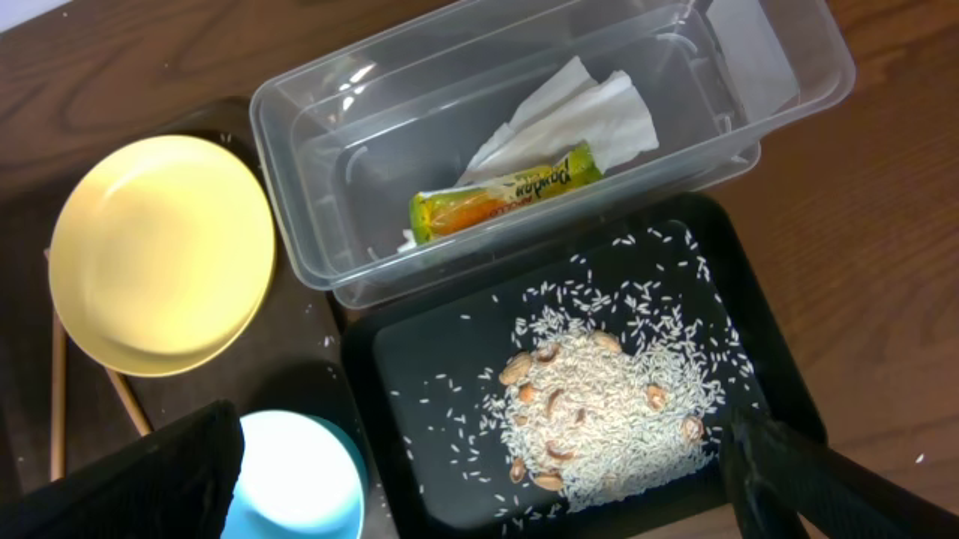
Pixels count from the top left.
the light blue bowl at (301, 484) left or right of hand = left
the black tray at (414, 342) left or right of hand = left
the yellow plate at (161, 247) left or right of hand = left
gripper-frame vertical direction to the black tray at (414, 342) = down
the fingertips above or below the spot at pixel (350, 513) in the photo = above
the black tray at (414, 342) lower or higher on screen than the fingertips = higher
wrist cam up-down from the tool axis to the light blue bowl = 21.6 cm down
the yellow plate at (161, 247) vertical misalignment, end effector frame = 7.5 cm down
